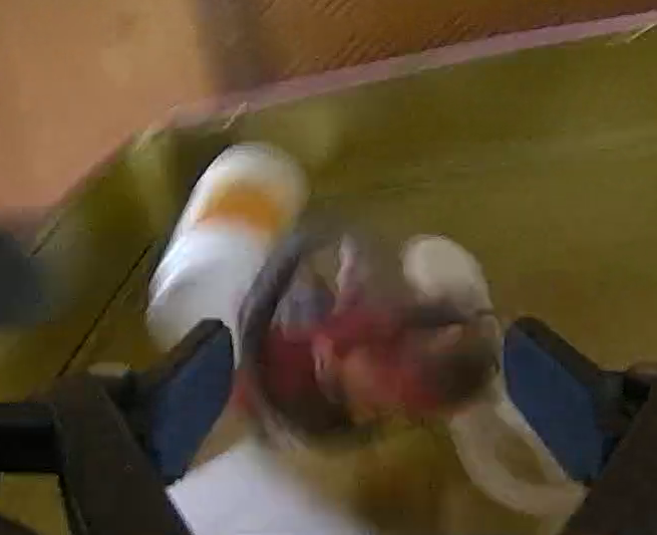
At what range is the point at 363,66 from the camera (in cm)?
36.6

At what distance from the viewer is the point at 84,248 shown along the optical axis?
0.323 m

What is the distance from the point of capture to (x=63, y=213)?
0.310m

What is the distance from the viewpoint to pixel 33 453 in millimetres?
86

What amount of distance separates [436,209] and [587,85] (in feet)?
0.316

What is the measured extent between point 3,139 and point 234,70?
15.4 centimetres

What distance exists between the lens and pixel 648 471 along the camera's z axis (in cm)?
7.0

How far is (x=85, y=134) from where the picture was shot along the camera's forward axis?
41.6 centimetres

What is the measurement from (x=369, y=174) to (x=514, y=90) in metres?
0.085

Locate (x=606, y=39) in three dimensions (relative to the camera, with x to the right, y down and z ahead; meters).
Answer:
(0.132, -0.106, 0.329)

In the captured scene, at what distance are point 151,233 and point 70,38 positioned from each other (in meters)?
0.120

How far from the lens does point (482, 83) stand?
35.3 centimetres

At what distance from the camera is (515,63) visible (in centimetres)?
34.3

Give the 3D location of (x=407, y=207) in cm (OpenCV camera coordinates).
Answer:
(3.8, -2.9, 36.2)

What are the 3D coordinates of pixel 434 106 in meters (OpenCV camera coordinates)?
(0.052, -0.079, 0.362)

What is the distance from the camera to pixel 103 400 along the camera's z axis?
0.289 ft

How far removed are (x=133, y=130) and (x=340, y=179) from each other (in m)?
0.124
